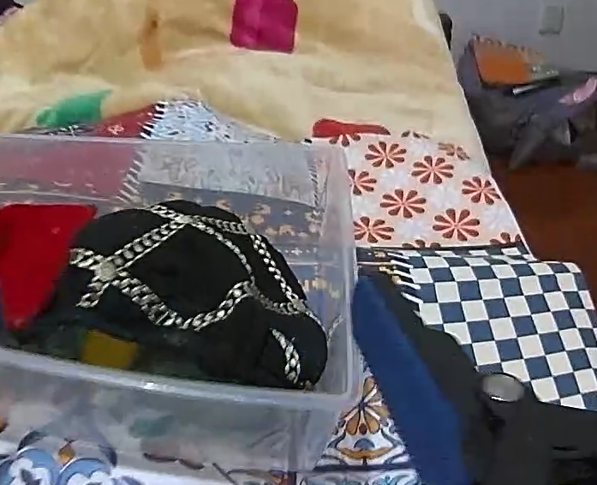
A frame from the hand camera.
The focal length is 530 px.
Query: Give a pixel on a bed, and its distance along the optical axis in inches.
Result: 515,306, 11.9 in
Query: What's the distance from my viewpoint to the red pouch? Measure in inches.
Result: 8.6
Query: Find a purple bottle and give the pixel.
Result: not in frame
